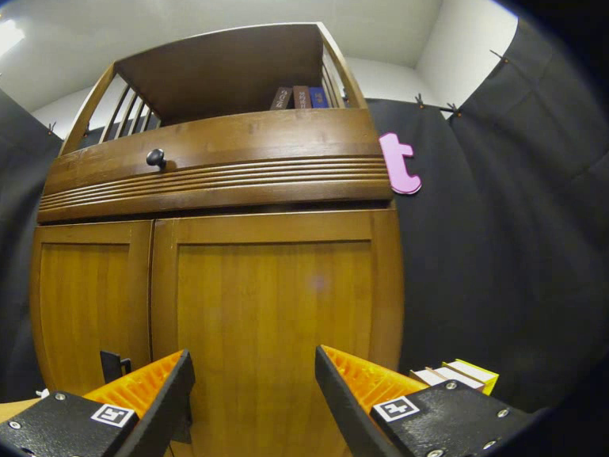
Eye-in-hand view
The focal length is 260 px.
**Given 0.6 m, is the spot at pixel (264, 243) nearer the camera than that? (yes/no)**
Yes.

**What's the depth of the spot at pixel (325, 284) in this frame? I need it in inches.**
10.3 in.

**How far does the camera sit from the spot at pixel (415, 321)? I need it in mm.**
761 mm.

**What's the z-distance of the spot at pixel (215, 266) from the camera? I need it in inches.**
10.4 in.

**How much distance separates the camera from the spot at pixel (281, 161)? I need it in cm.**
30.1 cm.

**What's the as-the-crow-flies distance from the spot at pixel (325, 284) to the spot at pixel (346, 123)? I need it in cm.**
24.7 cm.

